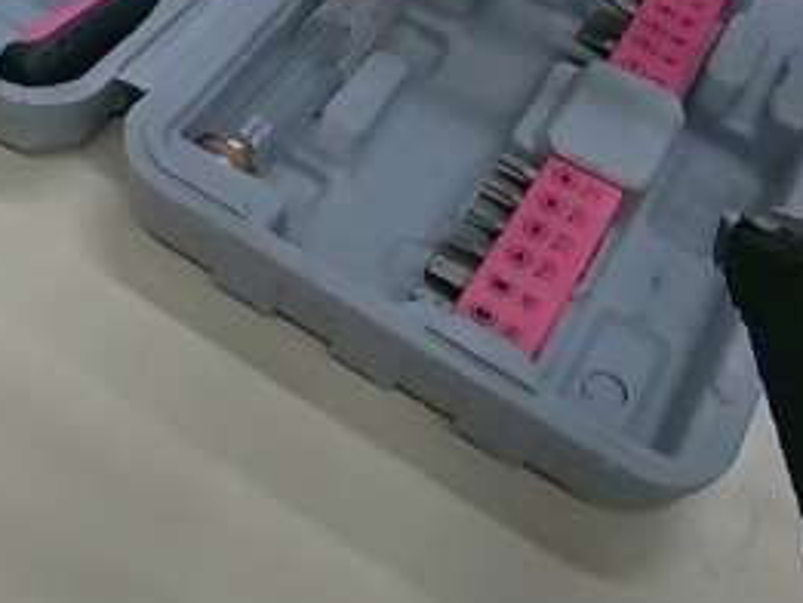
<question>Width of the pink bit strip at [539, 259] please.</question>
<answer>0.016m</answer>
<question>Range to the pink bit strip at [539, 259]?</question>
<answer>0.221m</answer>
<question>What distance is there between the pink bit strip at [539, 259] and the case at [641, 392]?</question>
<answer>0.029m</answer>
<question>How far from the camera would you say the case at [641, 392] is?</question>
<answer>0.215m</answer>
